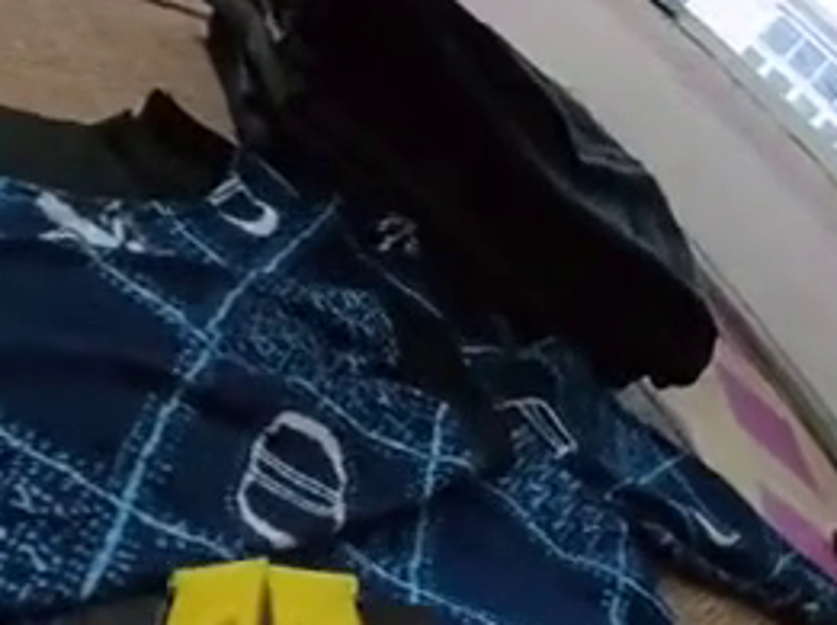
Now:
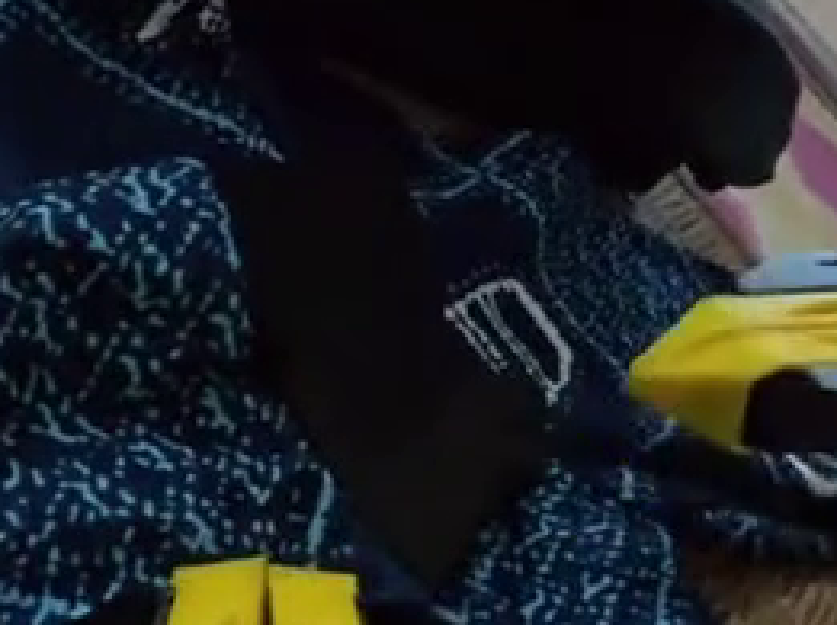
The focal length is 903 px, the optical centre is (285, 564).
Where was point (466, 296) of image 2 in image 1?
[513, 401]
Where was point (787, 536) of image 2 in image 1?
[688, 562]
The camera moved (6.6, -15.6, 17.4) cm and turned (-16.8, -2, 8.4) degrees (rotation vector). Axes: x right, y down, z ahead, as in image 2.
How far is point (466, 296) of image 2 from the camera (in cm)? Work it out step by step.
In image 1: (513, 401)
Lens distortion: too large to triangulate
Depth: about 22.4 cm
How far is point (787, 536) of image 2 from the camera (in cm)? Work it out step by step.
In image 1: (688, 562)
Lens distortion: too large to triangulate
Depth: about 25.4 cm
